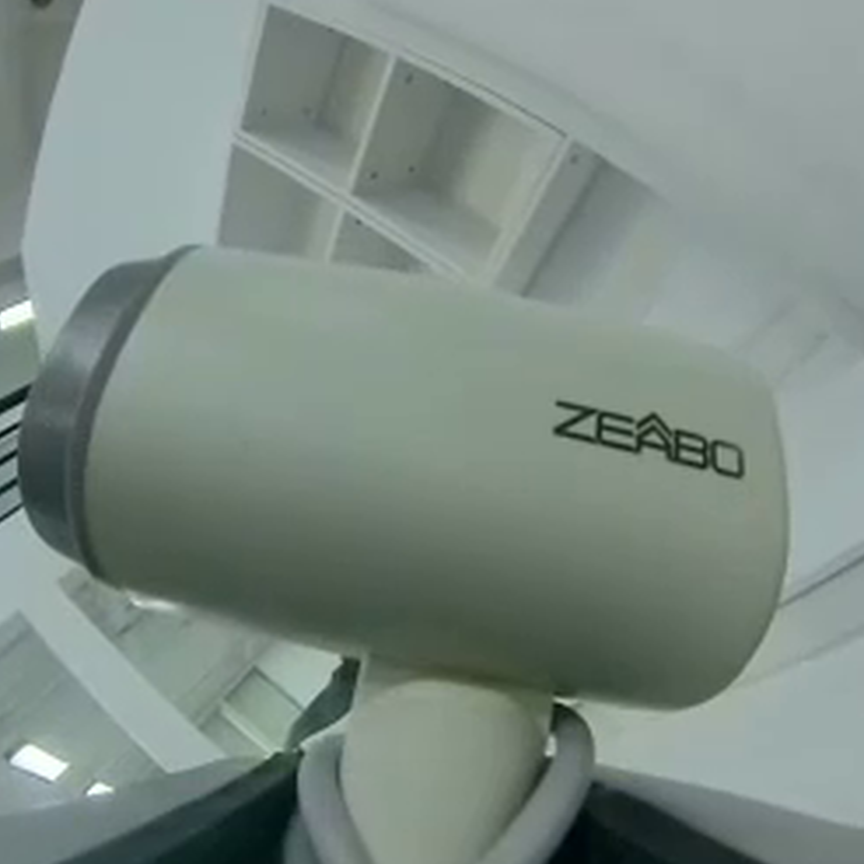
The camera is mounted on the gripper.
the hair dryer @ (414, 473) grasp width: 6.8 centimeters.
